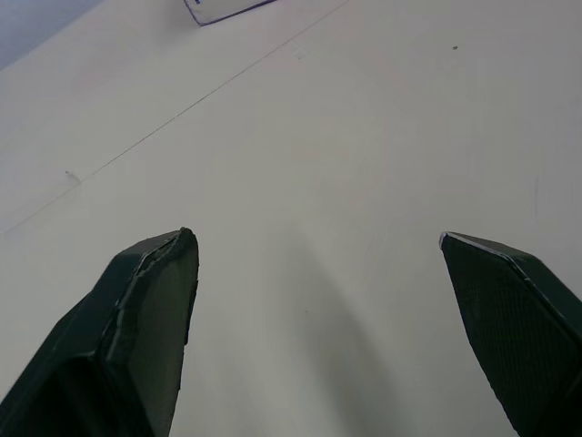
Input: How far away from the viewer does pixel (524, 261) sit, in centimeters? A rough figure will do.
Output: It's roughly 7cm from the lens.
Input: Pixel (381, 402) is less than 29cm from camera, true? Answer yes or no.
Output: Yes
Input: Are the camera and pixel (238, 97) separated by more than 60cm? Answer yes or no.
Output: No
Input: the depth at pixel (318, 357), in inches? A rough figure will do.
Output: Approximately 6in.
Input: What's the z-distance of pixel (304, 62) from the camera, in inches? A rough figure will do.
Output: Pixel (304, 62) sits about 11in away.
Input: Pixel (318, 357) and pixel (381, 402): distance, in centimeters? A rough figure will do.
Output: ~3cm
